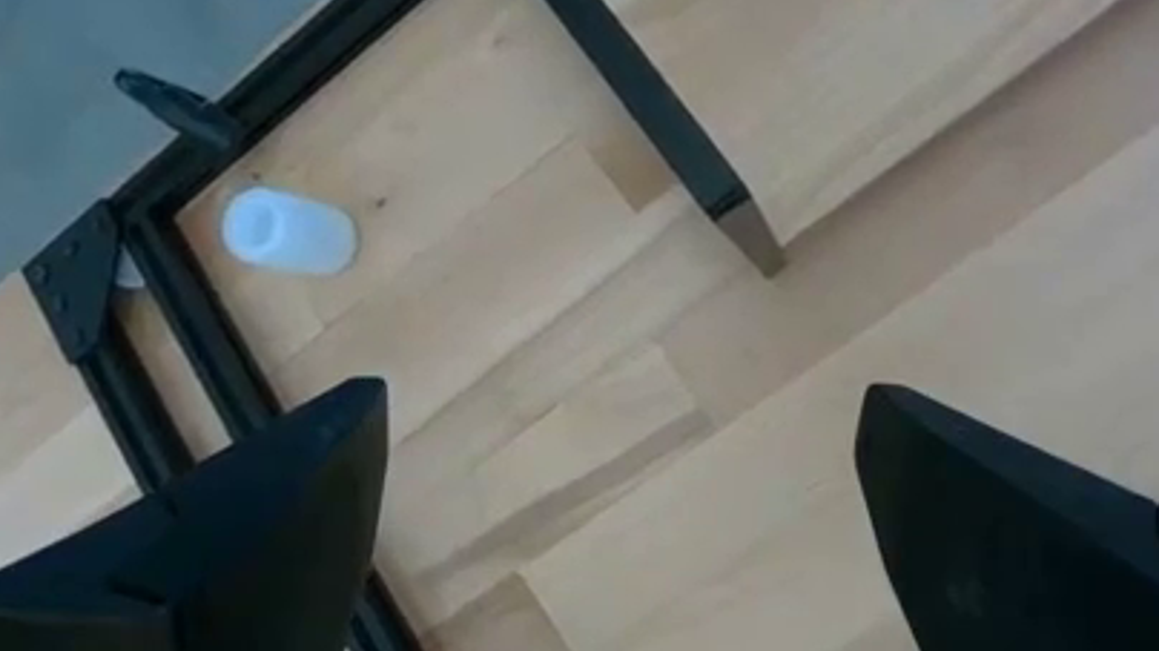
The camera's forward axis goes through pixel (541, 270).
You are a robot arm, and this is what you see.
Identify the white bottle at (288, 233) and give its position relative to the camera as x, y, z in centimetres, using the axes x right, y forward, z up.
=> (-10.7, 39.4, 1.5)
